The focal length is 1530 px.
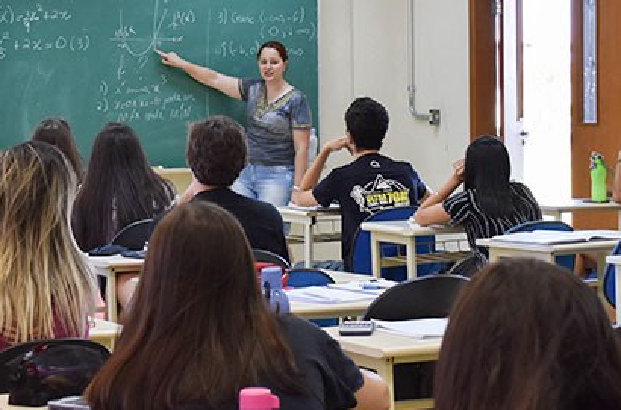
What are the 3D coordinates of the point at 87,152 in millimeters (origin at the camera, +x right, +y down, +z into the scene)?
(-1372, -326, 9349)

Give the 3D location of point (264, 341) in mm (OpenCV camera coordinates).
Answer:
(-77, 226, 2537)

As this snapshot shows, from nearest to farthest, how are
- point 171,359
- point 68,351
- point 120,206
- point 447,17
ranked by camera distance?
point 171,359, point 68,351, point 120,206, point 447,17

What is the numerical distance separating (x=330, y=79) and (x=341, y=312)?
586cm

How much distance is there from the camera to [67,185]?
12.0 ft

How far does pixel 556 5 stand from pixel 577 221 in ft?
6.24

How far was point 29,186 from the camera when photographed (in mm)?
3556

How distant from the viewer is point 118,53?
9344mm

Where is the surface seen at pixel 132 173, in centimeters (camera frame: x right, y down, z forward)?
(-70, -13, 599)

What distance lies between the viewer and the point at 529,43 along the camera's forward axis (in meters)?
10.2

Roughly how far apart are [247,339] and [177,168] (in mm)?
7083

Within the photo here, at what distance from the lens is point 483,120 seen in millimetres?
9751

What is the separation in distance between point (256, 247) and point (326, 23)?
495 cm

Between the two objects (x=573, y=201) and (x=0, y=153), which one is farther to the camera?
(x=573, y=201)

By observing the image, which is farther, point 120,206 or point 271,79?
point 271,79

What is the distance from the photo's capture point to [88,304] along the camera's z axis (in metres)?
3.67

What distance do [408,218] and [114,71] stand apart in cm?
284

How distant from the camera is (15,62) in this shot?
29.6 feet

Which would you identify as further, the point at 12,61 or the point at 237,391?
the point at 12,61

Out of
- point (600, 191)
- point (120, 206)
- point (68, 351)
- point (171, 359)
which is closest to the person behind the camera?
point (171, 359)

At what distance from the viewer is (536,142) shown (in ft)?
37.5

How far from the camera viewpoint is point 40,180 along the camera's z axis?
356 cm

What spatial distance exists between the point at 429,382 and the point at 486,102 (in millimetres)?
5855
